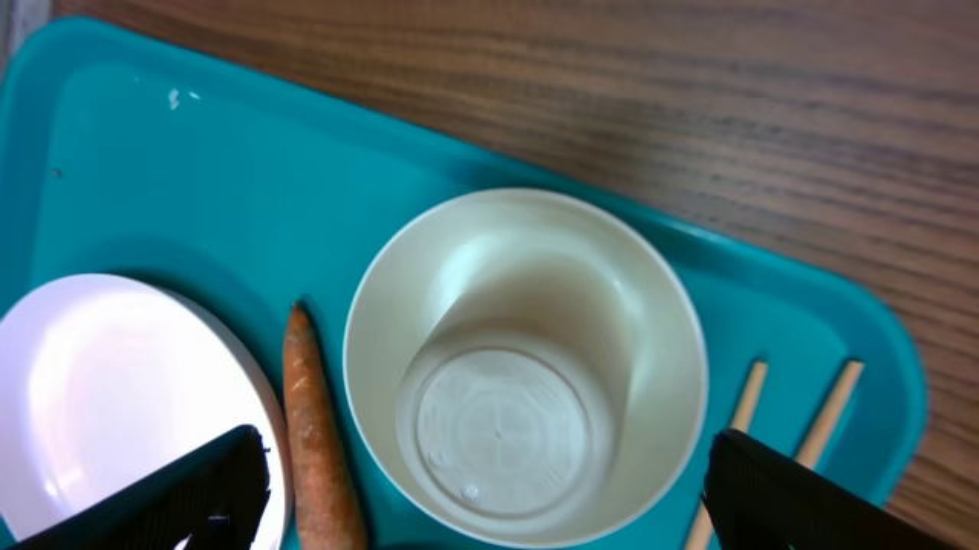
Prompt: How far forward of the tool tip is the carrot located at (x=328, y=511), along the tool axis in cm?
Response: Something like 7.6 centimetres.

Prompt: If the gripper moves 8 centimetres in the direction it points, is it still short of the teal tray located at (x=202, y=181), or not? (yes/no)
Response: Yes

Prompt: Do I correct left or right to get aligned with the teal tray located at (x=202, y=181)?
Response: From what I can see, left.

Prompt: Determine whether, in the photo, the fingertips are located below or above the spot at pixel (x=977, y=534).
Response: In the photo, the fingertips are above the spot at pixel (x=977, y=534).

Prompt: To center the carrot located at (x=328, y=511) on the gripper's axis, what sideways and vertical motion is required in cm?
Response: Move 6.7 centimetres left and 10.8 centimetres down to align with the carrot located at (x=328, y=511).

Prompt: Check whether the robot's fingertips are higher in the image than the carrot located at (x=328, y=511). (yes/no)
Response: Yes.

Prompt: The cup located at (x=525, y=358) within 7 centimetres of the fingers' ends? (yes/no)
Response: Yes

